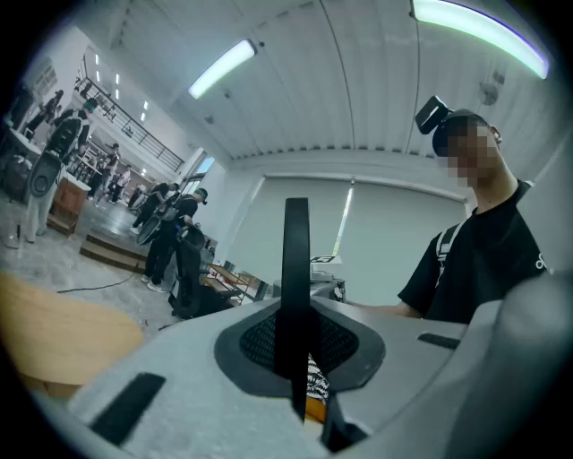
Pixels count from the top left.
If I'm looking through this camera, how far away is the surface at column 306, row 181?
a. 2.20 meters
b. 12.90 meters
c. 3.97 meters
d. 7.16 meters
a. 2.20 meters
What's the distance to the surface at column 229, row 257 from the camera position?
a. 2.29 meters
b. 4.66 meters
a. 2.29 meters
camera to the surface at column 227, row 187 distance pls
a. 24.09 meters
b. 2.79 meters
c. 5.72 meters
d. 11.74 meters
b. 2.79 meters
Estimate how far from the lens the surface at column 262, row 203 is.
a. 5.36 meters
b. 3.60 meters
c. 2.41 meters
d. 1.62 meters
c. 2.41 meters
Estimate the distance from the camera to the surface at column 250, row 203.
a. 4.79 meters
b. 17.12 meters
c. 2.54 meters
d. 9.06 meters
c. 2.54 meters
